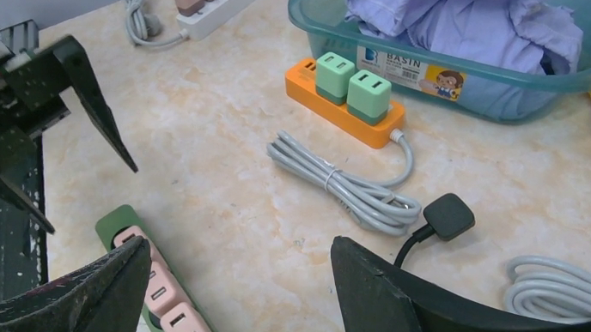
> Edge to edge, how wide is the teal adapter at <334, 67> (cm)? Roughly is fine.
4 cm
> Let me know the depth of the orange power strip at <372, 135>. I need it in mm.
418 mm
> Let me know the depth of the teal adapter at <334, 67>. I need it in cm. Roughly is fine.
40 cm
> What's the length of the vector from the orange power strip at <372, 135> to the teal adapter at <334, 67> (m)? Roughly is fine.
0.09 m
